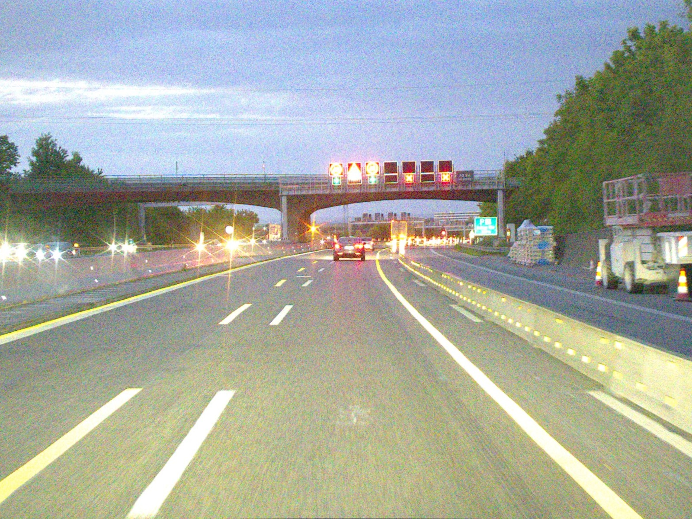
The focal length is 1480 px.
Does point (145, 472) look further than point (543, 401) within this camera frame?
No

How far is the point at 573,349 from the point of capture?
1724cm

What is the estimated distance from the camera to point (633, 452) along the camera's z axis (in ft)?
34.2

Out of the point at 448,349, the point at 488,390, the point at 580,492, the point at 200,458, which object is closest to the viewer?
the point at 580,492

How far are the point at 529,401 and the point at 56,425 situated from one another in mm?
4393

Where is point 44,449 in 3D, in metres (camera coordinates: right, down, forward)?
(-2.15, 1.34, 10.58)

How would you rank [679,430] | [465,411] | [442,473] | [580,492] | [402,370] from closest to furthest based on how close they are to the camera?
[580,492]
[442,473]
[679,430]
[465,411]
[402,370]

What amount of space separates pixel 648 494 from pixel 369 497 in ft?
5.40

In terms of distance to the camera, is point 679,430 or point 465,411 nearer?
point 679,430

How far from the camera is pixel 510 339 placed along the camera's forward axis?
2145 cm

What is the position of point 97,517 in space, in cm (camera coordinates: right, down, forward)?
(-135, 139, 804)

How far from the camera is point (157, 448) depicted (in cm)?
1056

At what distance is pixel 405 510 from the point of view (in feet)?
27.1

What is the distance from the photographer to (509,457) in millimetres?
10215

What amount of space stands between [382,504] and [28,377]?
316 inches

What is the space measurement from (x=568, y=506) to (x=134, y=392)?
6.47 metres

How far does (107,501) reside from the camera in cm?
843

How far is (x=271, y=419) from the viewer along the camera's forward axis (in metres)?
12.2

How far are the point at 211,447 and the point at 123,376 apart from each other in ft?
17.7

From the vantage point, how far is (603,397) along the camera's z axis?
13.9 m

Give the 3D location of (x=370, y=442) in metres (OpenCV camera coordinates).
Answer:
(0.18, 1.34, 10.89)

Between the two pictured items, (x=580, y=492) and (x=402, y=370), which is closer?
(x=580, y=492)

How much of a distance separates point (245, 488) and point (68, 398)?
5145 mm
